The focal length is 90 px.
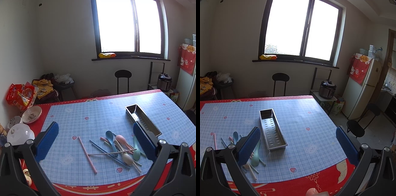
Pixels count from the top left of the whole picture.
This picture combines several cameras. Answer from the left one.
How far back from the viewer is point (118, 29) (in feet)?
3.833

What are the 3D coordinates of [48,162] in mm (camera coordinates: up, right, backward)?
(-323, -245, -329)

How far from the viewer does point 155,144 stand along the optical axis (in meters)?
0.063

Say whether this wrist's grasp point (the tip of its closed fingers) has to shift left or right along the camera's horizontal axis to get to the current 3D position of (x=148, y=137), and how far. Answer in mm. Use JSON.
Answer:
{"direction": "right", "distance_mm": 52}

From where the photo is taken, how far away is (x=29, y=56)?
0.829m

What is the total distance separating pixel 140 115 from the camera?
1.852 feet

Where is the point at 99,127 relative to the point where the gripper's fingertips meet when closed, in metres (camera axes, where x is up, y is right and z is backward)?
(-0.138, 0.011, -0.393)

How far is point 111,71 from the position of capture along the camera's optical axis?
1406 mm

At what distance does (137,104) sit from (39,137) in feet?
2.049

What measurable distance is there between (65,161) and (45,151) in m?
0.385

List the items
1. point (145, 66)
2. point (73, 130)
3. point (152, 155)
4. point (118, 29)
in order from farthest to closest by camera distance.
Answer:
point (145, 66) → point (118, 29) → point (73, 130) → point (152, 155)

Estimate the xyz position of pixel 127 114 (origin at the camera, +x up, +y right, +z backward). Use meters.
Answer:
(-0.111, 0.197, -0.585)

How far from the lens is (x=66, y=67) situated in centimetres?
127.9

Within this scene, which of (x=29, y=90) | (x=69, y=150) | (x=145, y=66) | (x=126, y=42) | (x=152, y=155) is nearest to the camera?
(x=152, y=155)

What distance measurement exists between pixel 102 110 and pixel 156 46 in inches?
68.30

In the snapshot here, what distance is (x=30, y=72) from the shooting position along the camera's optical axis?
2.858 ft

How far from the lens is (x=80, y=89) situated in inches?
58.63

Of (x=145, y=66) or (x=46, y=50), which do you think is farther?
(x=145, y=66)

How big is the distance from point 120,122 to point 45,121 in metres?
0.517

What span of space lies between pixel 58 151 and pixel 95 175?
221 mm

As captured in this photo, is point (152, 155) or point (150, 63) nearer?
point (152, 155)

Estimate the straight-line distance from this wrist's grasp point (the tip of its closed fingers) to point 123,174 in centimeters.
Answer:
34.4

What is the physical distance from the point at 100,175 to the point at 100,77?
1315mm

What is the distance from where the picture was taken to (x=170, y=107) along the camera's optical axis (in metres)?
0.571

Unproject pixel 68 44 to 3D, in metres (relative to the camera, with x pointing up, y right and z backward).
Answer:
(0.760, -0.416, -1.118)

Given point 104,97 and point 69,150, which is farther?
point 104,97

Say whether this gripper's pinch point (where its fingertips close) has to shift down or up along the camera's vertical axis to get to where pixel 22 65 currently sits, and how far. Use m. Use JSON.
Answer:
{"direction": "up", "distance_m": 0.383}
